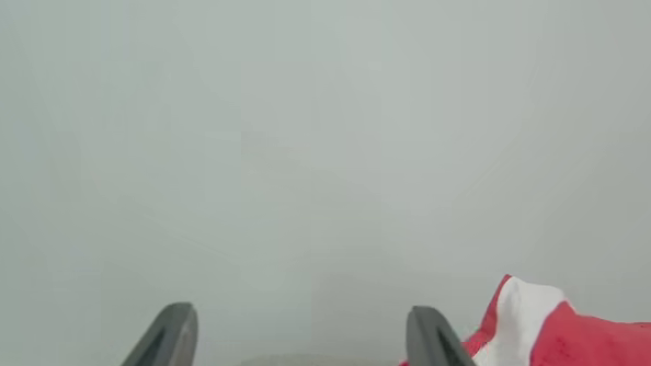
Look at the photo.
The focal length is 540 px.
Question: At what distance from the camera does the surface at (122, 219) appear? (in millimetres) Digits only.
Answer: 576

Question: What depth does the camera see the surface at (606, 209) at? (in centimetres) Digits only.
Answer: 62.9

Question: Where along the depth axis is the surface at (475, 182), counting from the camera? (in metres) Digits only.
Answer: 0.605

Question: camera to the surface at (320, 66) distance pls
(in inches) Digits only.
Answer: 21.7

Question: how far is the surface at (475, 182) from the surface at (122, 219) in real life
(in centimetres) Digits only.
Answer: 38.4

